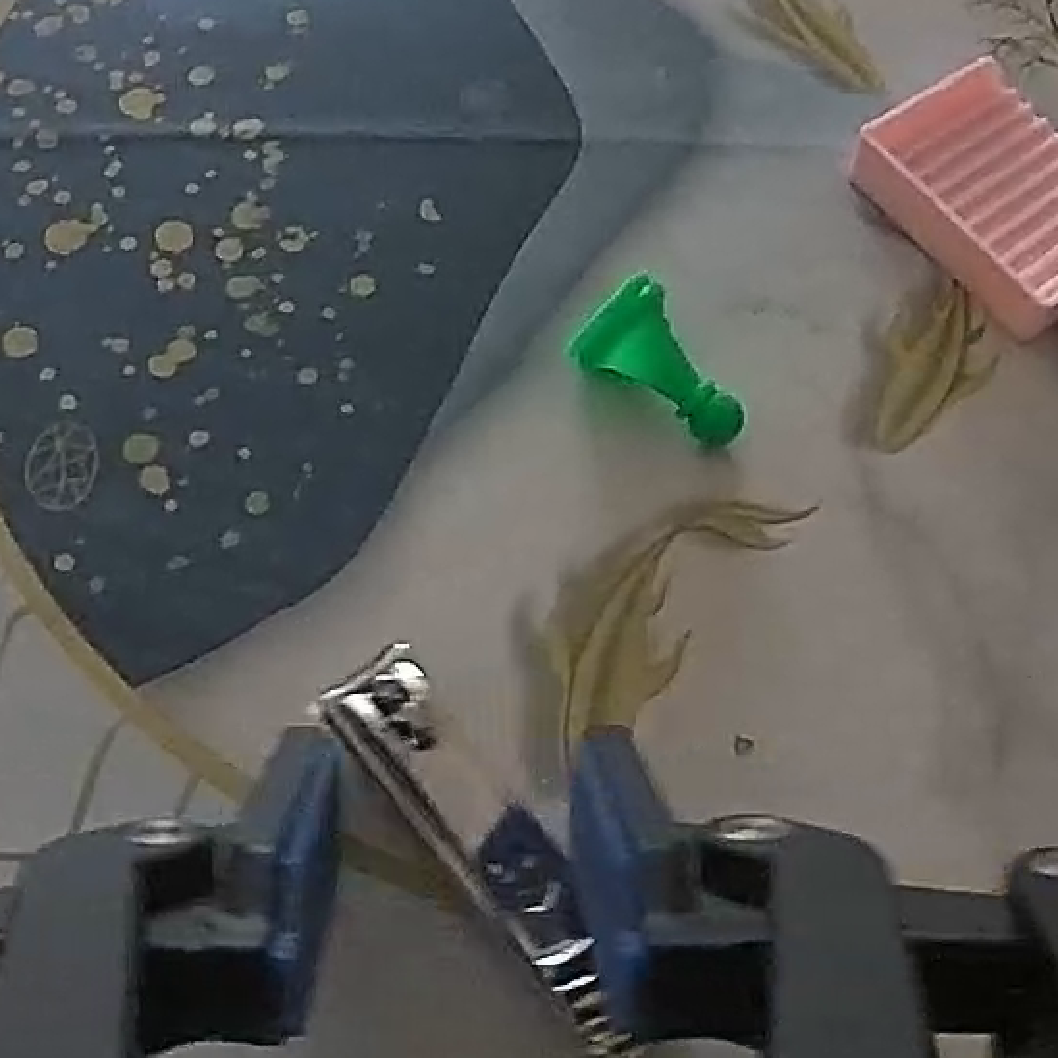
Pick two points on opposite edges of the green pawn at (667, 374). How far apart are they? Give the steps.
Actual span ≈ 2.7 cm
Opposite edges: (597, 304), (735, 442)
Apparent span = sqrt((735 - 597)^2 + (442 - 304)^2) = 195 px
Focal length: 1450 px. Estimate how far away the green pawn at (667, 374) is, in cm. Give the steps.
Depth = focal length * actual span / apparent span = 1450 * 2.7 / 195 = 20.1 cm
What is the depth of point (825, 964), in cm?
8.1
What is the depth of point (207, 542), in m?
0.19
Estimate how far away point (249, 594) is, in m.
0.18
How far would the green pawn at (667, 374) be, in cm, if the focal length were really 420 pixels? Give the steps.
Depth = focal length * actual span / apparent span = 420 * 2.7 / 195 = 5.8 cm
